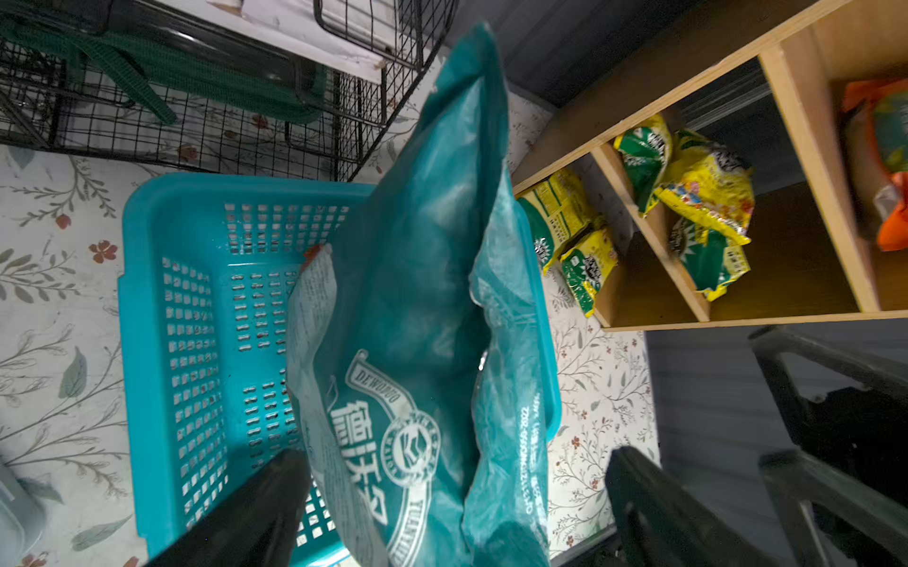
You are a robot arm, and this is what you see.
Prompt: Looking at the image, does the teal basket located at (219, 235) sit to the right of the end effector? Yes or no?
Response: No.

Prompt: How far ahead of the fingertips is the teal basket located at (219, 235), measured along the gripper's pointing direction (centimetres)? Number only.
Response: 19.0

